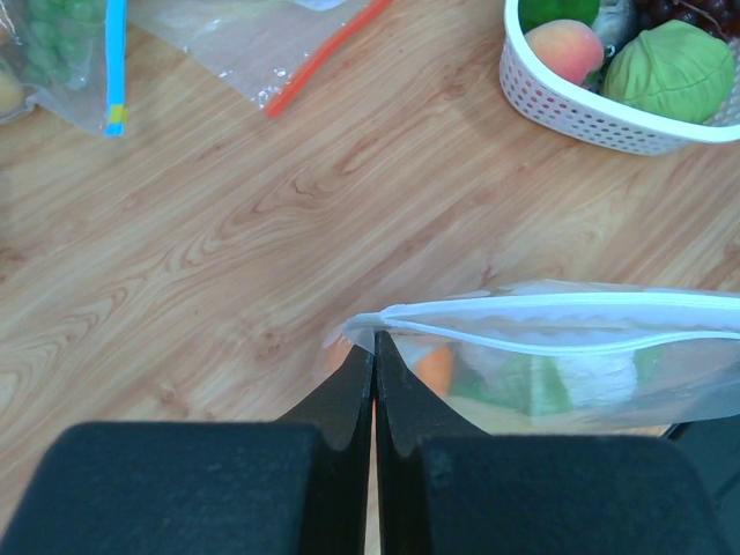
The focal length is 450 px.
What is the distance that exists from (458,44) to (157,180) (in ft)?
1.026

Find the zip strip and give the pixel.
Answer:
(555, 303)

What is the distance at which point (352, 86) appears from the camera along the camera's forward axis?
424 mm

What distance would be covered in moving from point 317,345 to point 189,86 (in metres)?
0.264

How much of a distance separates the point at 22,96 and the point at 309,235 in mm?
241

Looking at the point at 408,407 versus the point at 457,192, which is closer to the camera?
the point at 408,407

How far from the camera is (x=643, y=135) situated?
15.05 inches

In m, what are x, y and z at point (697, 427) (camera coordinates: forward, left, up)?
(0.391, -0.281, -0.128)

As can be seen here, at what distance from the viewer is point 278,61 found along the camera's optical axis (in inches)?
15.02

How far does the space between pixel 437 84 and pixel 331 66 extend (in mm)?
103

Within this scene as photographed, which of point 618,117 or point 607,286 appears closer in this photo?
point 618,117

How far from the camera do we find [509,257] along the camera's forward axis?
407mm

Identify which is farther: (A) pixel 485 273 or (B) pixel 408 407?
(A) pixel 485 273

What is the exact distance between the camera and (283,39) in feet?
1.290

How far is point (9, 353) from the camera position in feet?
1.158

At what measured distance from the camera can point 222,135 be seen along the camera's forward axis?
40.3 cm

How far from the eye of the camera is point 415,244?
40.1cm

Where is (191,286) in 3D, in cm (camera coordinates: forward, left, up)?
(37.6, 15.6, -0.4)
